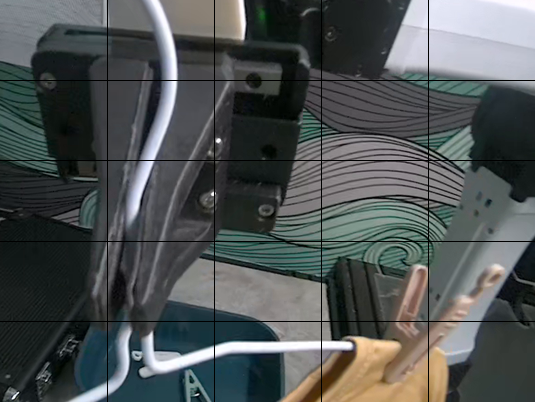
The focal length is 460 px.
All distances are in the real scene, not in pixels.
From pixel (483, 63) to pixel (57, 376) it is twenty-one inches.
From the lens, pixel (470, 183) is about nineteen inches away.
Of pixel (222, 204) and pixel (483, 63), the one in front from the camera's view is pixel (222, 204).
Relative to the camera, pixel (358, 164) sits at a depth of thirty-two inches.
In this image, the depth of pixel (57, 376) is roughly twenty-one inches.
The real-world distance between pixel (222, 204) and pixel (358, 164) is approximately twenty-five inches.
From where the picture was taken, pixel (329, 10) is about ten inches away.
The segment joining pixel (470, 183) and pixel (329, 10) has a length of eleven inches.
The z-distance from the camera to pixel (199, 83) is six inches.
